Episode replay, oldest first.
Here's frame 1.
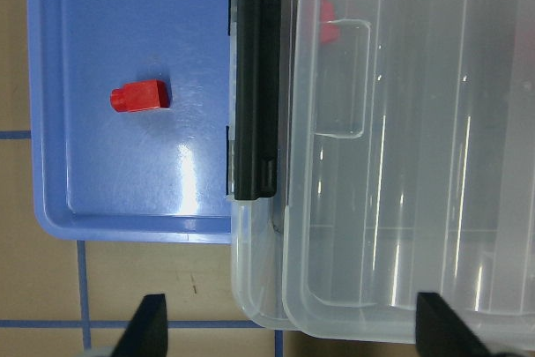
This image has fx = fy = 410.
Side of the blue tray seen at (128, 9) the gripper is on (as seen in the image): right
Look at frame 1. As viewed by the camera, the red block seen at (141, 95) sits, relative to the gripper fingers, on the left.
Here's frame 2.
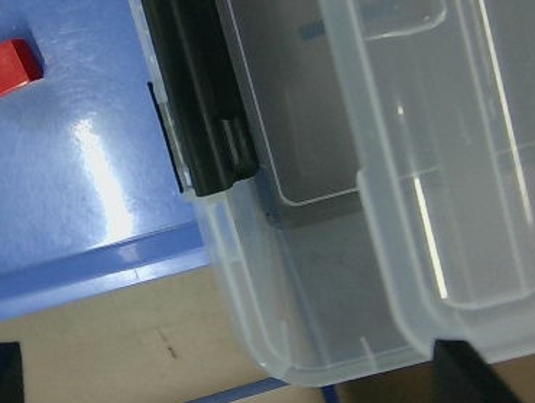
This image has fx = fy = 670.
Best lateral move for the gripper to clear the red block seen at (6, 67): right.
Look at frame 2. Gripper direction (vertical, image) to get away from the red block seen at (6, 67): down.
